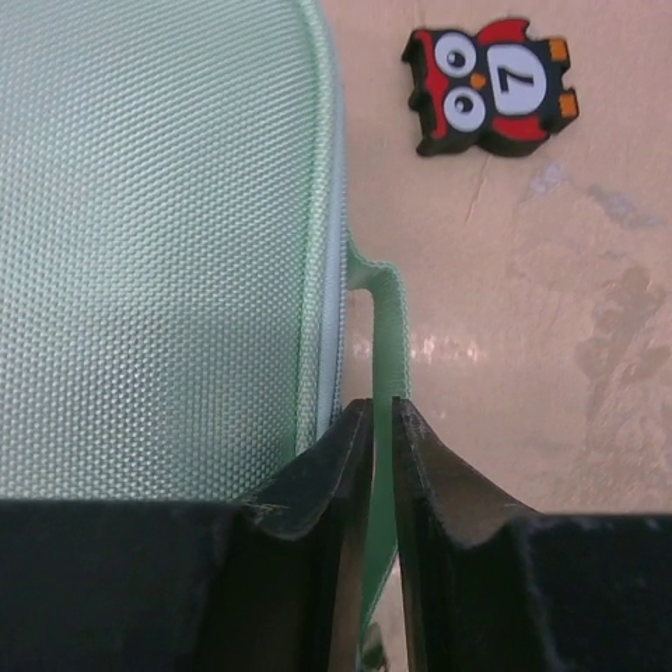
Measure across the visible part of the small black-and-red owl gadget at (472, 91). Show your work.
Real span ≈ 6.6 cm
Edge pixels: (409, 99), (562, 81)
Span in pixels = √((562 − 409)² + (99 − 81)²) = 154 px
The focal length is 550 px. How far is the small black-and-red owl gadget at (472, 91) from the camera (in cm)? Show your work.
Distance = focal length × real span ÷ span in pixels = 550 × 6.6 ÷ 154 = 23.6 cm
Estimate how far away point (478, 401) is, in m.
0.24
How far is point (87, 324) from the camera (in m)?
0.13
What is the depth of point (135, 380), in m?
0.13
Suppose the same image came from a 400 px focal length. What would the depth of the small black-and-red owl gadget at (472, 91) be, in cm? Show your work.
Distance = focal length × real span ÷ span in pixels = 400 × 6.6 ÷ 154 = 17.1 cm
